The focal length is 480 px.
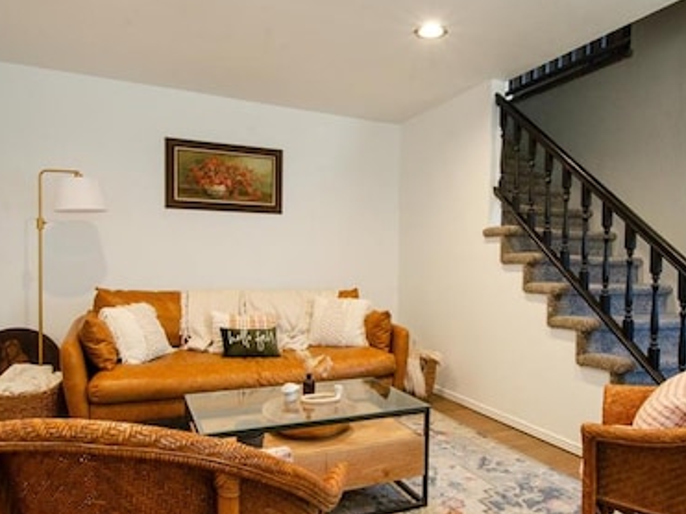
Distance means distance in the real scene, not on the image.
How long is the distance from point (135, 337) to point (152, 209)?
1218mm

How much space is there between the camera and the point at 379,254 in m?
4.62

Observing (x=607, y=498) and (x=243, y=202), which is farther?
(x=243, y=202)

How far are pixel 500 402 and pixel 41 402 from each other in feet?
9.42

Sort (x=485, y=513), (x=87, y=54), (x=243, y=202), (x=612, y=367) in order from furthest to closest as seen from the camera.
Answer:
(x=243, y=202)
(x=87, y=54)
(x=612, y=367)
(x=485, y=513)

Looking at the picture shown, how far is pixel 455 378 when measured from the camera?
379 centimetres

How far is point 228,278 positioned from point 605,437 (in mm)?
3127

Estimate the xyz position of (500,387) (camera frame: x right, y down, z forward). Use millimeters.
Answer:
(1090, 913, 3341)

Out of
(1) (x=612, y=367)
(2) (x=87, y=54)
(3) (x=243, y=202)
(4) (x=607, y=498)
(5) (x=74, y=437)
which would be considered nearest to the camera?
(5) (x=74, y=437)

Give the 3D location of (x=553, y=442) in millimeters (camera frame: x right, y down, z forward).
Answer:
(1273, 1129, 2903)

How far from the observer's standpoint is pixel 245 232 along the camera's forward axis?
13.3 ft

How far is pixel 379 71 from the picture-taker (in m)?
3.40

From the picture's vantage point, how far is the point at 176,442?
0.74m

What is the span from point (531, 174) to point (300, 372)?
2.08 m

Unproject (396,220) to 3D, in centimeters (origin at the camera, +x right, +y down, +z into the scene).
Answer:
(52, -34, 470)

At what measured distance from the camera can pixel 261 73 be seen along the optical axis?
11.3 feet

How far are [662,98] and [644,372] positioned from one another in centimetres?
210

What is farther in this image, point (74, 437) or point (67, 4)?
point (67, 4)

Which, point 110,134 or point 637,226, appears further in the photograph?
point 110,134

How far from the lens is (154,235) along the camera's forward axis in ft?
12.3

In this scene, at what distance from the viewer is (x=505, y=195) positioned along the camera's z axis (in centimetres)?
346

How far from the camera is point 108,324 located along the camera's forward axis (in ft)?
9.53

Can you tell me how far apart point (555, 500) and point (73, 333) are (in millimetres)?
2752
